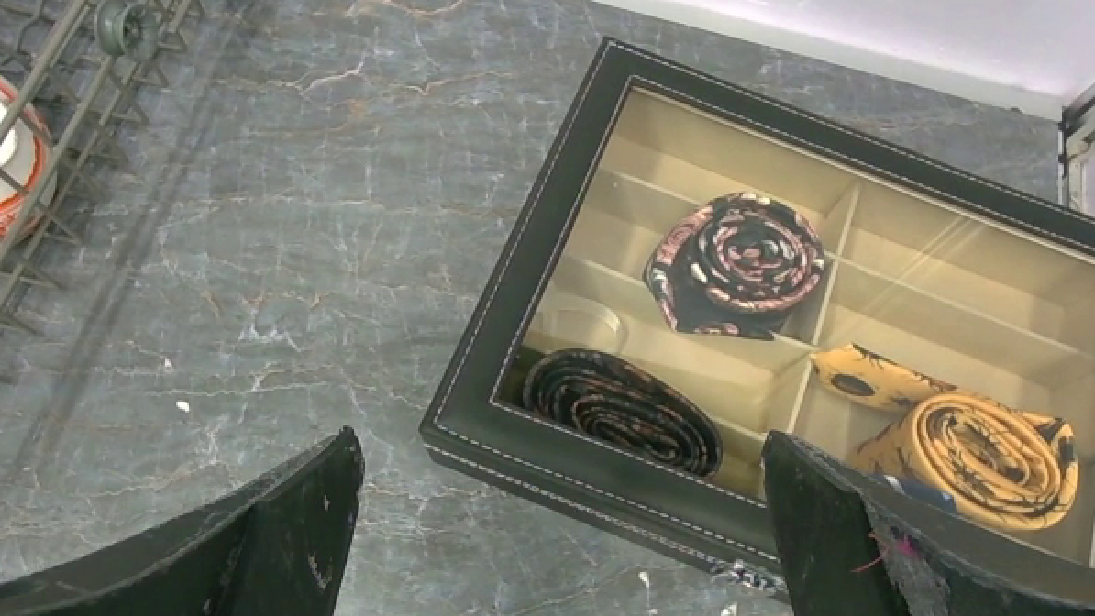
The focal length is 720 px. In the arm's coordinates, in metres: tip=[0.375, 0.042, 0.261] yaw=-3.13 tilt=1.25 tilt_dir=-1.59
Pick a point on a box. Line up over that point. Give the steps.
Box: at (740, 268)
Going straight down, the gripper lands at: (526, 567)
Error right in the image ≈ 0.106 m
Error up in the image ≈ 0.142 m
Image right, in the arm's axes = (cos(yaw), sin(yaw)) = (cos(-3.13), sin(-3.13)) = (-1.000, -0.012)
Image up, in the arm's axes = (-sin(yaw), cos(yaw)) = (0.012, -1.000)
Move = error right × image right + error up × image up = 0.106 × (-1.000, -0.012) + 0.142 × (0.012, -1.000) = (-0.104, -0.143) m
Goal = tip + move = (0.375, 0.042) + (-0.104, -0.143) = (0.271, -0.101) m
Distance to move = √((-0.104)² + (-0.143)²) = 0.177 m
Lined up before the move (within 0.02 m)? 0.177 ≥ 0.02, so no
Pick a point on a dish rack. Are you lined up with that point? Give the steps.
Dish rack: at (107, 35)
Going straight down, the gripper lands at: (526, 567)
Error right in the image ≈ -0.229 m
Error up in the image ≈ 0.263 m
Image right, in the arm's axes = (cos(yaw), sin(yaw)) = (cos(-3.13), sin(-3.13)) = (-1.000, -0.012)
Image up, in the arm's axes = (-sin(yaw), cos(yaw)) = (0.012, -1.000)
Move = error right × image right + error up × image up = -0.229 × (-1.000, -0.012) + 0.263 × (0.012, -1.000) = (0.232, -0.260) m
Goal = tip + move = (0.375, 0.042) + (0.232, -0.260) = (0.607, -0.218) m
Distance to move = √(0.232² + (-0.260)²) = 0.348 m
Lined up (within 0.02 m)? 0.348 ≥ 0.02, so no
